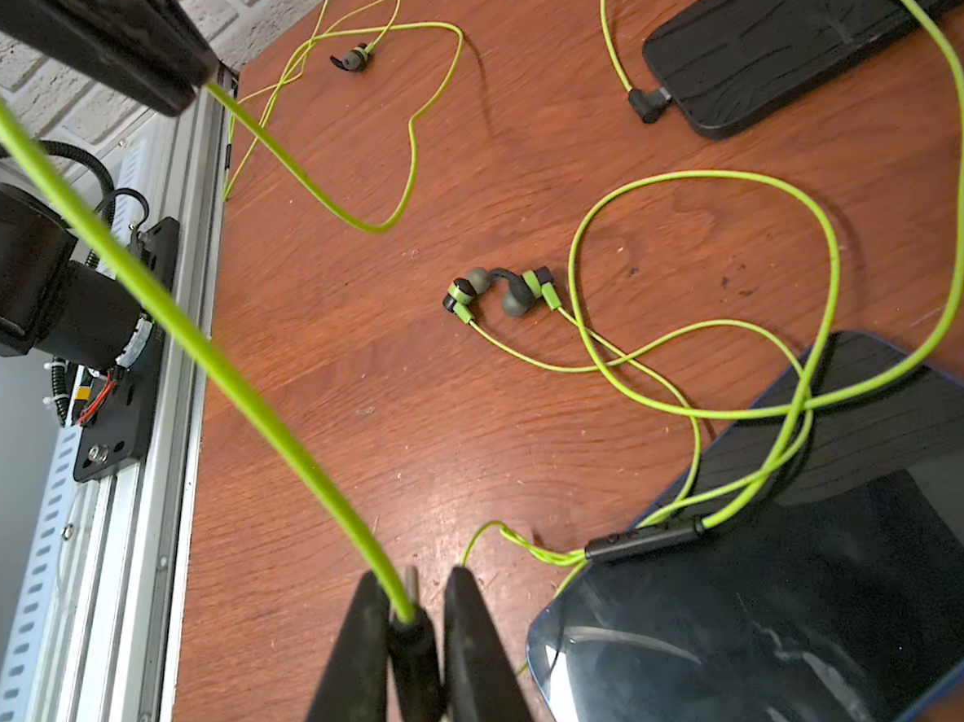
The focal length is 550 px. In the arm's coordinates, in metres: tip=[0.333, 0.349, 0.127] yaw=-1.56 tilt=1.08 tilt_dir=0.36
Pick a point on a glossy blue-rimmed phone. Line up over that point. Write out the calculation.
Glossy blue-rimmed phone: pixel (851, 614)
Going straight down, the gripper lands at: (423, 603)
Error right in the image ≈ 0.063 m
Error up in the image ≈ 0.000 m
Image right, in the arm's axes = (cos(yaw), sin(yaw)) = (cos(-1.56), sin(-1.56)) = (0.011, -1.000)
Image up, in the arm's axes = (-sin(yaw), cos(yaw)) = (1.000, 0.011)
Move = error right * image right + error up * image up = 0.063 * (0.011, -1.000) + 0.000 * (1.000, 0.011) = (0.001, -0.063) m
Target = tip + move = (0.333, 0.349) + (0.001, -0.063) = (0.334, 0.286) m
Length of the move = sqrt(0.001^2 + (-0.063)^2) = 0.063 m
Lined up to begin with (within 0.02 m)? 0.063 >= 0.02, so no
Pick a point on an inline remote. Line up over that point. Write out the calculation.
Inline remote: pixel (648, 541)
Going straight down, the gripper lands at: (423, 603)
Error right in the image ≈ 0.018 m
Error up in the image ≈ 0.018 m
Image right, in the arm's axes = (cos(yaw), sin(yaw)) = (cos(-1.56), sin(-1.56)) = (0.011, -1.000)
Image up, in the arm's axes = (-sin(yaw), cos(yaw)) = (1.000, 0.011)
Move = error right * image right + error up * image up = 0.018 * (0.011, -1.000) + 0.018 * (1.000, 0.011) = (0.018, -0.018) m
Target = tip + move = (0.333, 0.349) + (0.018, -0.018) = (0.351, 0.331) m
Length of the move = sqrt(0.018^2 + (-0.018)^2) = 0.025 m
Lined up to begin with (within 0.02 m)? 0.025 >= 0.02, so no
